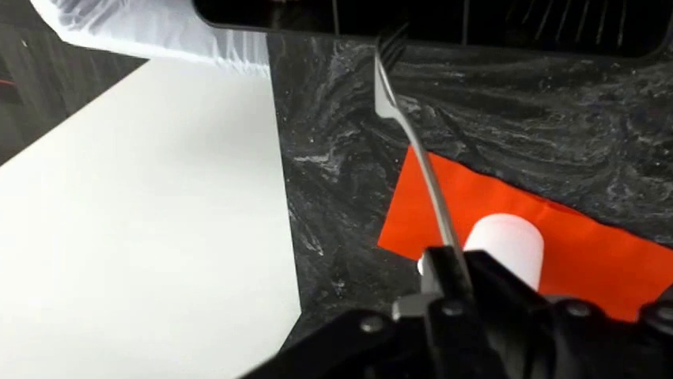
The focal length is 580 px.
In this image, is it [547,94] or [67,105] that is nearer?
[547,94]

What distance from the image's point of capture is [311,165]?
56.3 centimetres

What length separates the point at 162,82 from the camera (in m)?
1.170

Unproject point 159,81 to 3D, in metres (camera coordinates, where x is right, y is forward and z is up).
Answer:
(-0.348, 1.176, 0.210)

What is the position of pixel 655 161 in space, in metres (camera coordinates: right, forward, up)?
(0.233, 0.417, 0.021)

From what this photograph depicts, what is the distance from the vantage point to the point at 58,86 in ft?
6.873

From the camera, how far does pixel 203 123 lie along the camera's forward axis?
41.33 inches

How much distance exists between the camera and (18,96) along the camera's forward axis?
2.221m

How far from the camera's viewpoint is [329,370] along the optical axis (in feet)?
0.337

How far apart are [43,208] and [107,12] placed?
0.312 metres

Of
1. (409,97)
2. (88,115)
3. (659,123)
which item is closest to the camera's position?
(659,123)

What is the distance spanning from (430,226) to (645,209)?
18.2 centimetres

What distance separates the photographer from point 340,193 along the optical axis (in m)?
0.568

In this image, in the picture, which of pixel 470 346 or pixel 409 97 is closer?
pixel 470 346

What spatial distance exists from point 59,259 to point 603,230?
69.7 centimetres

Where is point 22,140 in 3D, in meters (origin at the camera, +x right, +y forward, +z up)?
(-1.255, 2.401, 0.192)

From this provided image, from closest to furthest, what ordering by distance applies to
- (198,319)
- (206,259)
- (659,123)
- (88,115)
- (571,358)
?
(571,358) < (659,123) < (198,319) < (206,259) < (88,115)

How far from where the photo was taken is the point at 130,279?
2.551 feet

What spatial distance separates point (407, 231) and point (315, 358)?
45.5 centimetres

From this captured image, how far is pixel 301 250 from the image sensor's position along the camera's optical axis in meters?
0.643

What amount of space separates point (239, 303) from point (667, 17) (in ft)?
1.923

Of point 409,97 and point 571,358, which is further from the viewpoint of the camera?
point 409,97

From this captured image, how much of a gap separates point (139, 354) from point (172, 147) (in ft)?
1.357
